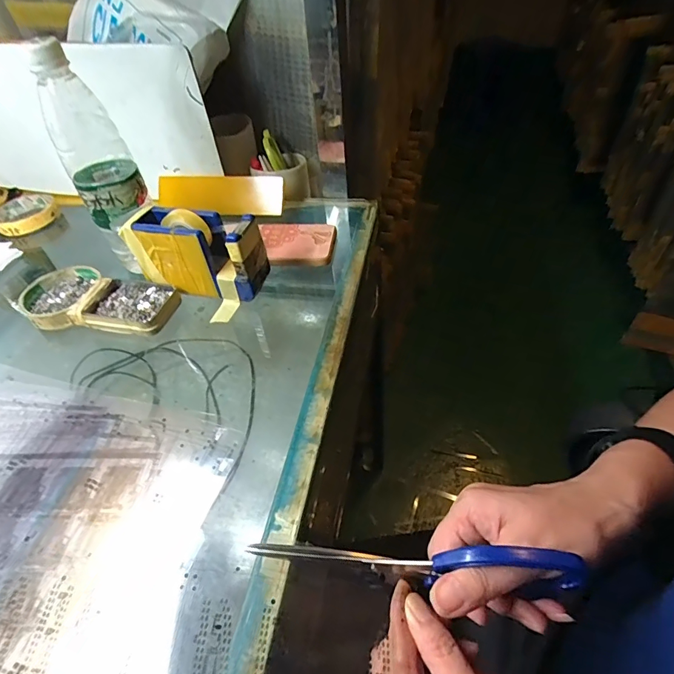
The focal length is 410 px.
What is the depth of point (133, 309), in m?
0.427
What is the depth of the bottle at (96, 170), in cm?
42.5
